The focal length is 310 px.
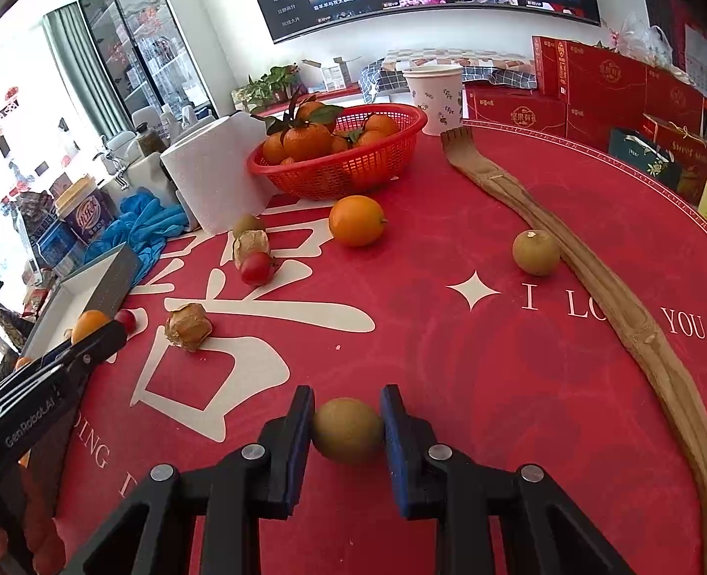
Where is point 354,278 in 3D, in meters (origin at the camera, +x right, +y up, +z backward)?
(0.001, 0.006, -0.185)

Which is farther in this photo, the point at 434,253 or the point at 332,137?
the point at 332,137

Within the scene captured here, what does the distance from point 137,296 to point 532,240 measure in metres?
0.330

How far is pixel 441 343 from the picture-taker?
0.458 feet

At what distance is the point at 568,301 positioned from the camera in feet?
0.443

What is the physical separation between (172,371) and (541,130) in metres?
1.404

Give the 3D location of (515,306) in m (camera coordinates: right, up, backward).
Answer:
(0.084, -0.008, -0.143)

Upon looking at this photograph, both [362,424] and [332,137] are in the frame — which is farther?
[332,137]

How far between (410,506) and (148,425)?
0.555 feet

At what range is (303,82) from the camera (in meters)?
1.594

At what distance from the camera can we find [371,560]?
0.079m

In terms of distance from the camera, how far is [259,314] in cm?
18.4

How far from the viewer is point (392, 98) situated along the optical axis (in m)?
1.322

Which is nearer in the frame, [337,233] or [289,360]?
[289,360]

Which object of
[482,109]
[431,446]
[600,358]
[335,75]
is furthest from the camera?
[335,75]

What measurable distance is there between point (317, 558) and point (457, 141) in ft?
1.033

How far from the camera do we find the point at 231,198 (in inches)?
10.16

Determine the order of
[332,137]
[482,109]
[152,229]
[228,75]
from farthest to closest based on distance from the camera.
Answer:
[228,75] > [482,109] > [152,229] > [332,137]

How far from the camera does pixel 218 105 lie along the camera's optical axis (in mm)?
1623

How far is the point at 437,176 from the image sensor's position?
25.1cm

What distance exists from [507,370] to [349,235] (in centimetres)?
12.1

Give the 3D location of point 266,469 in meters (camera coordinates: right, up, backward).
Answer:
(-0.023, -0.048, -0.068)

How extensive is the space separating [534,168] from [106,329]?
354 millimetres
